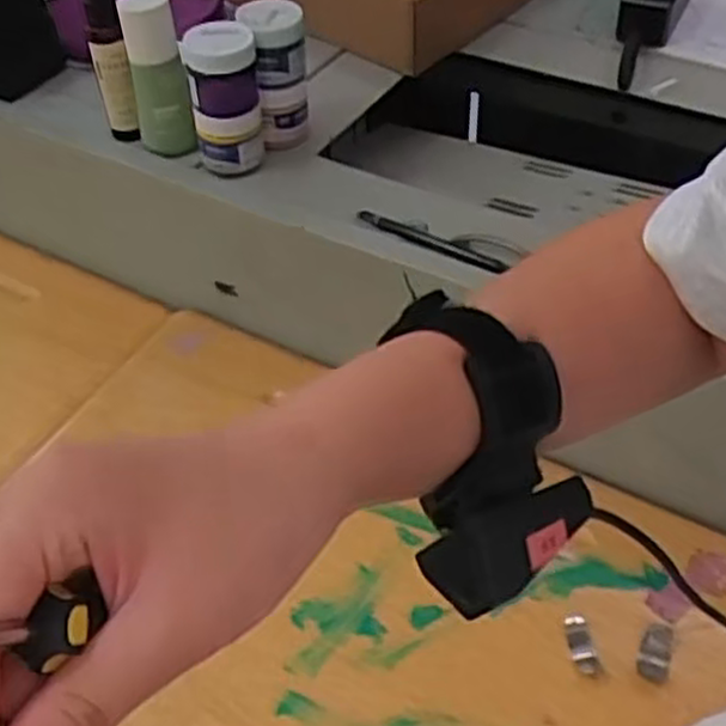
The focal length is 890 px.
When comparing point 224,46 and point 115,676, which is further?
point 224,46

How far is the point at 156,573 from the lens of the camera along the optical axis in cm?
22.1

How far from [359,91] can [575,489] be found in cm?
61.2

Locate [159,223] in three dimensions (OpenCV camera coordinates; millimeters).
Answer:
(-181, -125, 792)

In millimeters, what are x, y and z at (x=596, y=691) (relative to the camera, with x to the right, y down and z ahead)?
(155, 218, 595)

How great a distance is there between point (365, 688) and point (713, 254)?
1.339ft

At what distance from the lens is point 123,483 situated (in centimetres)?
22.0

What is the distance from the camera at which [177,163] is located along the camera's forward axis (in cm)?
76.5

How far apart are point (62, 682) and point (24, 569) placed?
29 mm

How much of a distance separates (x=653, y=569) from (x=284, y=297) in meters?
0.37

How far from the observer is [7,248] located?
3.035 ft

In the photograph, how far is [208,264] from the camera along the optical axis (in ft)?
2.62

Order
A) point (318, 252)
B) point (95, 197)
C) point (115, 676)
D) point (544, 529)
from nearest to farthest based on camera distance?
1. point (115, 676)
2. point (544, 529)
3. point (318, 252)
4. point (95, 197)

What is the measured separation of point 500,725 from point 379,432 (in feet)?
1.25

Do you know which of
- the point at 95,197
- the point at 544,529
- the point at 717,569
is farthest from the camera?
the point at 95,197

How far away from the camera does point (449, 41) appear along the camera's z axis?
89.8 centimetres

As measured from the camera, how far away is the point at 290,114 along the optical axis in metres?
0.78

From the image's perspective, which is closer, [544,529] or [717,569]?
[544,529]

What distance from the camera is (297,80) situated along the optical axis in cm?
75.0

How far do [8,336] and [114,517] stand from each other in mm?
698

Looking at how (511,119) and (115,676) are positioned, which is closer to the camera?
(115,676)

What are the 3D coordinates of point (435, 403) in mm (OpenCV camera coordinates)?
(24, 13, 290)

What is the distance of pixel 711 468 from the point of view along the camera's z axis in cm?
64.1
